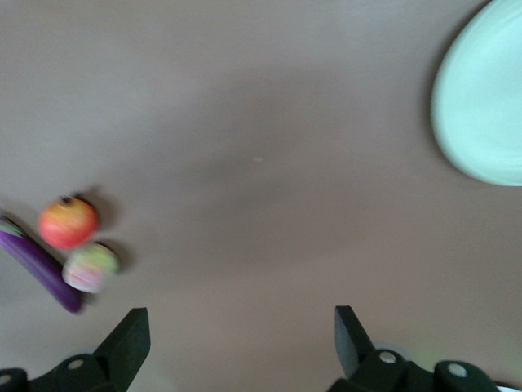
From the camera's view, which side of the gripper, right or left, is opposite the side the red fruit at [68, 220] is on?
A: right
B: left
Answer:
A
From the camera's view, which way should the gripper move to get away from the red fruit at [68, 220]: right or left?
A: left
B: right
Answer:
B
